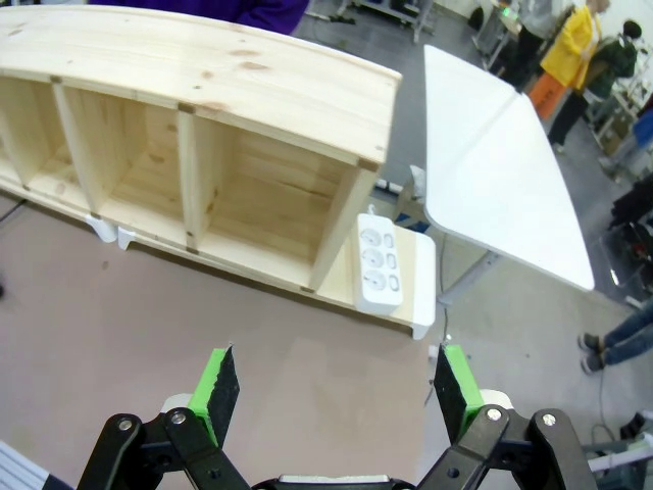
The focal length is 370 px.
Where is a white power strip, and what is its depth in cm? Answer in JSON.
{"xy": [380, 293], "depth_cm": 56.3}
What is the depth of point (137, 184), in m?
0.578
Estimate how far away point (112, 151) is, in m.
0.514
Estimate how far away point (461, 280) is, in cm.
114.8
